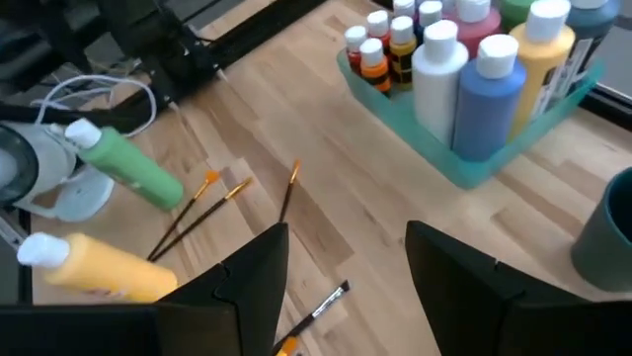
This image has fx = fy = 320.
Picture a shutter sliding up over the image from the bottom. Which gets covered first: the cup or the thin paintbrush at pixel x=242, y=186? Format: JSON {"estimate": "the cup"}
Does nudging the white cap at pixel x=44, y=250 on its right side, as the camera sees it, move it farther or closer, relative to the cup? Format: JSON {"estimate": "farther"}
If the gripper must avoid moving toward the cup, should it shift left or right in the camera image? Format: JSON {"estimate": "left"}
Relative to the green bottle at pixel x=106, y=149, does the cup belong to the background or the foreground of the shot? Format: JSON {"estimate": "the foreground"}
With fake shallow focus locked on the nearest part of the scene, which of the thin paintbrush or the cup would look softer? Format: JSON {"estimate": "the thin paintbrush"}
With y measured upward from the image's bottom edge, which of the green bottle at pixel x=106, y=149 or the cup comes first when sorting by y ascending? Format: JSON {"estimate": "the cup"}
